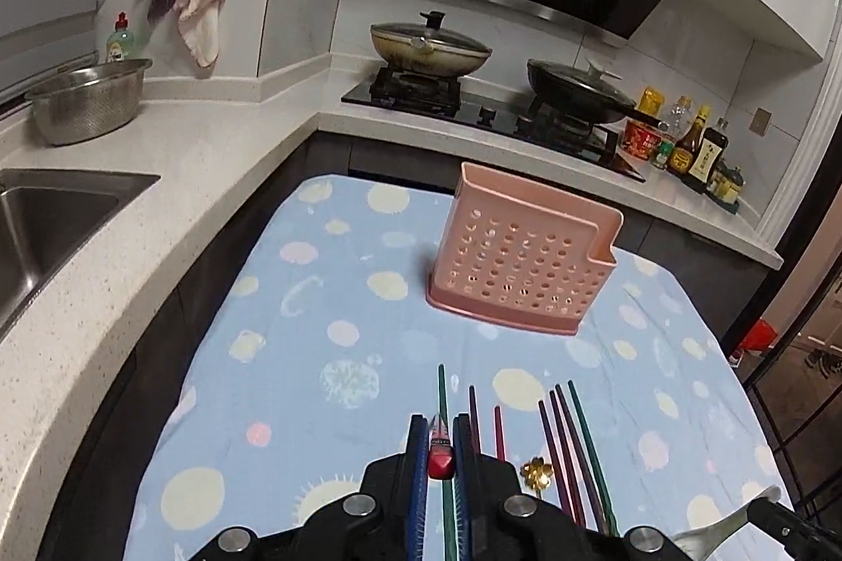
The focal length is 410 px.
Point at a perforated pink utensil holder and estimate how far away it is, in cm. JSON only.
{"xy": [525, 249], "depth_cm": 38.7}
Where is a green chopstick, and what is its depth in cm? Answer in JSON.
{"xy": [591, 453], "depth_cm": 34.4}
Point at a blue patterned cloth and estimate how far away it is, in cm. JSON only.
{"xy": [315, 363], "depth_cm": 33.9}
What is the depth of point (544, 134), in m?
0.948
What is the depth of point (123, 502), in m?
0.246
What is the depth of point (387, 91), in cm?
88.0
